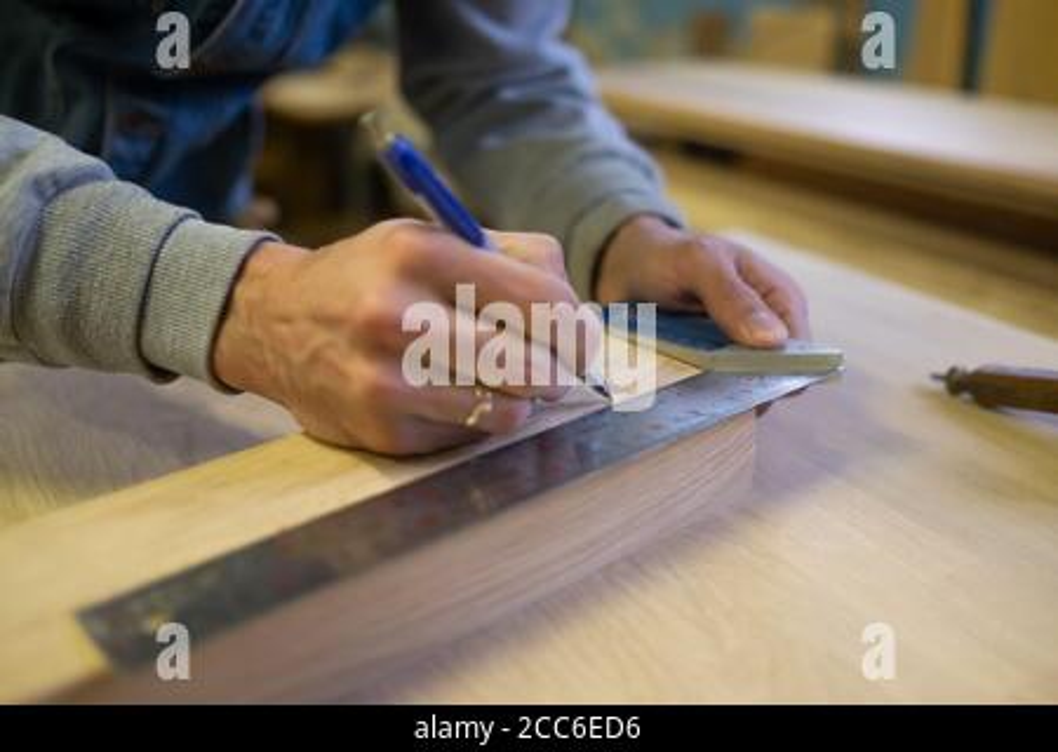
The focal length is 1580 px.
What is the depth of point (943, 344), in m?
0.703
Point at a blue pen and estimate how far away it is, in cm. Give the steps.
Location: (438, 198)
Edges: (365, 116), (610, 398)
Apparent span = sqrt((610 - 365)**2 + (398 - 116)**2) = 374 px
True span ~ 11.6 cm
Depth = focal length * true span / apparent span = 1580 * 11.6 / 374 = 49.0 cm
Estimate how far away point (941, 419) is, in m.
0.629
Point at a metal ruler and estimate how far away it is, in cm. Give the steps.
Location: (410, 515)
Edges: (92, 635), (819, 374)
Apparent span = sqrt((819 - 92)**2 + (635 - 374)**2) = 772 px
True span ~ 23.5 cm
Depth = focal length * true span / apparent span = 1580 * 23.5 / 772 = 48.1 cm
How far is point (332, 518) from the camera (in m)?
0.485
